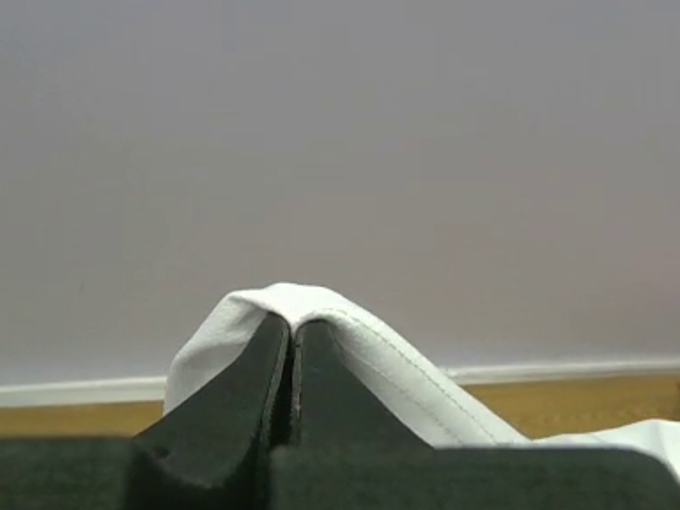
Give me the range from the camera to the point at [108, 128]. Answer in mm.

599

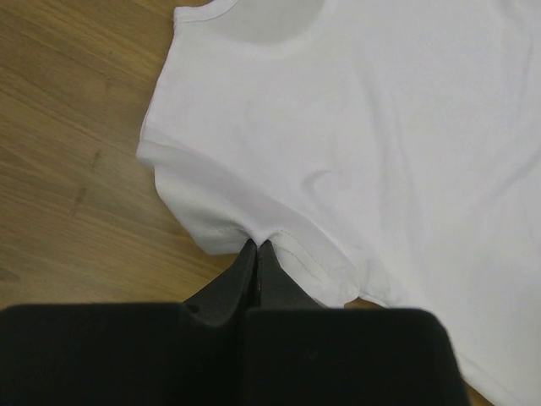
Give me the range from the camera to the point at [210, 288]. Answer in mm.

92

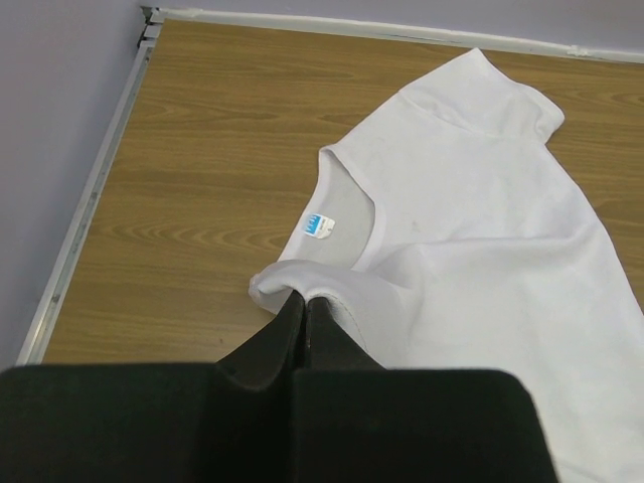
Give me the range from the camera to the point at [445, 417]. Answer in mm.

31

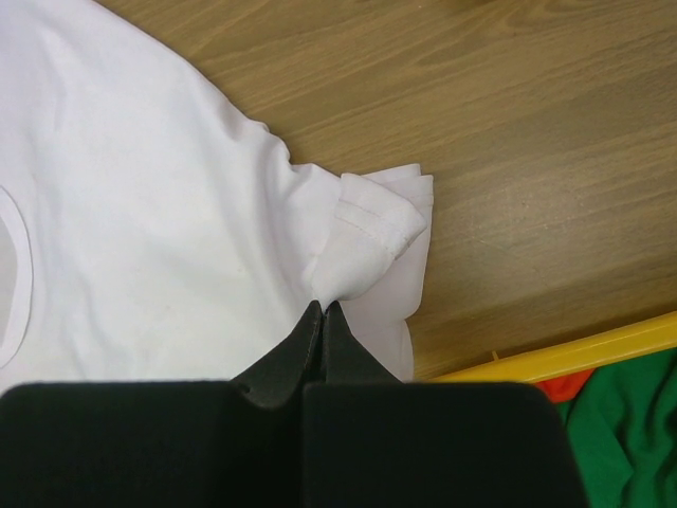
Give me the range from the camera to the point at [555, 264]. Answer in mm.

239

